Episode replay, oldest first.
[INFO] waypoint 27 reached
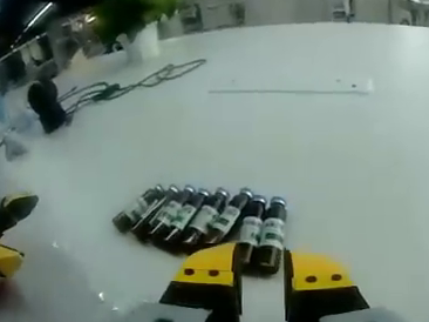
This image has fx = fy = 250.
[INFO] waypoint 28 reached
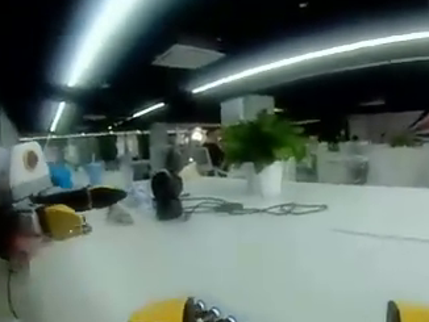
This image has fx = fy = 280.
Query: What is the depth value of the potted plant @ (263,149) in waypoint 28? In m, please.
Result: Approximately 0.970 m.
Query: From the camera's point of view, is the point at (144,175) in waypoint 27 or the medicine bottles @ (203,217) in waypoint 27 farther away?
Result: The point at (144,175) in waypoint 27, by depth.
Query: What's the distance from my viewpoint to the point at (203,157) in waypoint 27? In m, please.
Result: It's roughly 0.308 m from the lens.
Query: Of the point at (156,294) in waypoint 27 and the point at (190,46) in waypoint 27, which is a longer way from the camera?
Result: Looks like the point at (190,46) in waypoint 27.
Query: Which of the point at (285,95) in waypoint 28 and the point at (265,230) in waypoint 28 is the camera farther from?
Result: The more distant is the point at (285,95) in waypoint 28.
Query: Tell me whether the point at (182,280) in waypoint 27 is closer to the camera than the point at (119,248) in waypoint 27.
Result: Yes
